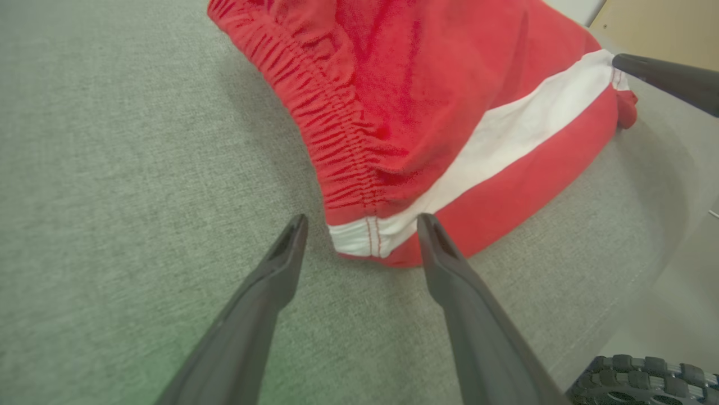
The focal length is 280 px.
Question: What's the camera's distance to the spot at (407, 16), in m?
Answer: about 0.115 m

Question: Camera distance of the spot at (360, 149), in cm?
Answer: about 10.4 cm

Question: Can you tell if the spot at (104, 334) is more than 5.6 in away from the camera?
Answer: no

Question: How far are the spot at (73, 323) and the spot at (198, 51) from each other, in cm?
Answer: about 15.9 cm

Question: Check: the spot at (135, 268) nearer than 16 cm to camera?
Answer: yes

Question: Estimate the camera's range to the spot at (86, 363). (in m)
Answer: about 0.077 m

